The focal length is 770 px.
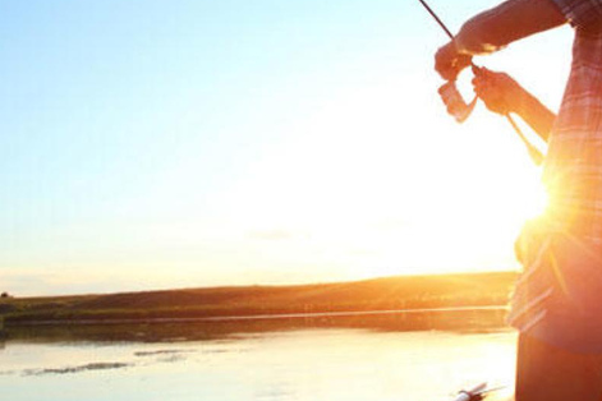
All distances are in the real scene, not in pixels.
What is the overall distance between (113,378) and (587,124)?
58.2 feet

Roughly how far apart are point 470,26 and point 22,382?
60.5ft

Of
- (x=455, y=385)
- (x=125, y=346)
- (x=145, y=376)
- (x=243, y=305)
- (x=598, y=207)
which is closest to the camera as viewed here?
(x=598, y=207)

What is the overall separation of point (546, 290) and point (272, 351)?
74.2 ft

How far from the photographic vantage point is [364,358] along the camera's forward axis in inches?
815

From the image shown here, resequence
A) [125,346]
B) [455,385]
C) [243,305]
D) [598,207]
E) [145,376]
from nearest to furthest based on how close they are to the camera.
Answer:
[598,207] < [455,385] < [145,376] < [125,346] < [243,305]

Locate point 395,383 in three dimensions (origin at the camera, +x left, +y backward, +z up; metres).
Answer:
(-1.86, -15.49, -3.64)

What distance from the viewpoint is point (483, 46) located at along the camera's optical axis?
2.38m

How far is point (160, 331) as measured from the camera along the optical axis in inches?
1675

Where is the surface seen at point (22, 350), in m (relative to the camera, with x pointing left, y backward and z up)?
(11.23, -30.50, -6.05)

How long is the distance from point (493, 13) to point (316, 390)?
13516 millimetres

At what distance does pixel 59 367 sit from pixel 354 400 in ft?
39.1

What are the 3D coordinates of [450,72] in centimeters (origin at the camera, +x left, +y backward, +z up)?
(-54, -280, 46)

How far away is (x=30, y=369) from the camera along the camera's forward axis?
21817 mm

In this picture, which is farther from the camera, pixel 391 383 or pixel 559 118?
pixel 391 383

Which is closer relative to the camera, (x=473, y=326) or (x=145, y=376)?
(x=145, y=376)

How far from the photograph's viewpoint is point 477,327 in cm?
3130

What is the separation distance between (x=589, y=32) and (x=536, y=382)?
100cm

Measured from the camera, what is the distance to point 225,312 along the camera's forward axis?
68370 mm

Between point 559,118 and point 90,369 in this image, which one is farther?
point 90,369

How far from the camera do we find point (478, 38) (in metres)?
2.36

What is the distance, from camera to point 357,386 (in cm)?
1531

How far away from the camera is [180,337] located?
34681 millimetres
